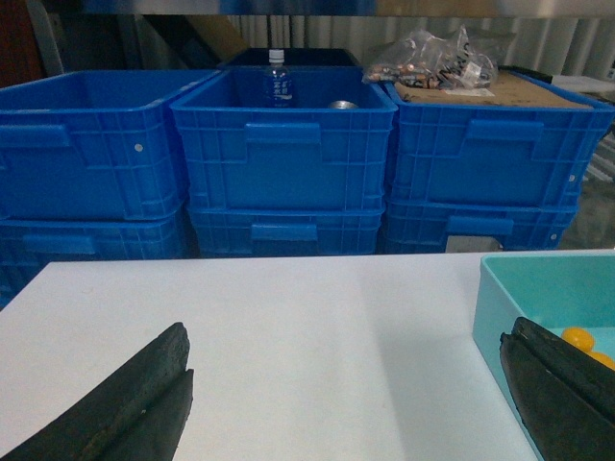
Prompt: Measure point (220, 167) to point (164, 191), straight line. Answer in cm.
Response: 8.7 cm

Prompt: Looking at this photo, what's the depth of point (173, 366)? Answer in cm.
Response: 8.9 cm

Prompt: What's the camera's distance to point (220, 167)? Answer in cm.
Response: 57.6 cm

